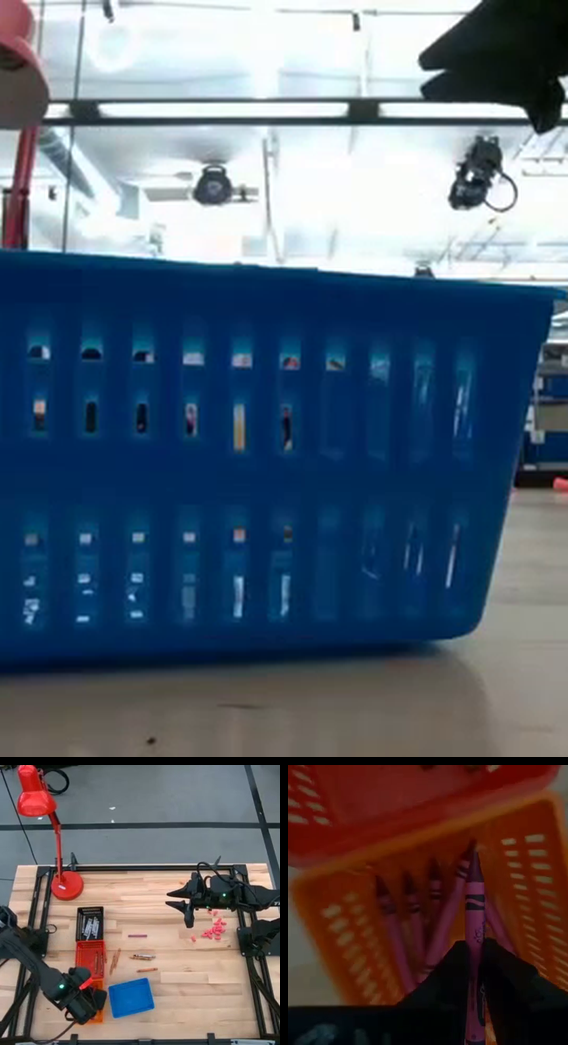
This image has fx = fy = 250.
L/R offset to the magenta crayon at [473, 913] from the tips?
0.003 m left.
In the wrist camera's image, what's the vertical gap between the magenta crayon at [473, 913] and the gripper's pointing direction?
0.020 m up.
